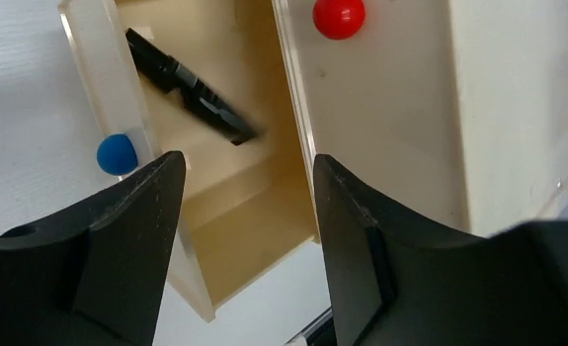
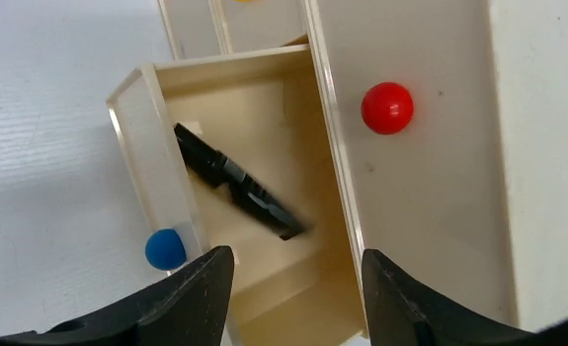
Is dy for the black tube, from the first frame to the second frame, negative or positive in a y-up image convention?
Negative
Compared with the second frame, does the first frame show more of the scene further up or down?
Down
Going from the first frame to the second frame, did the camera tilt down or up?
Up
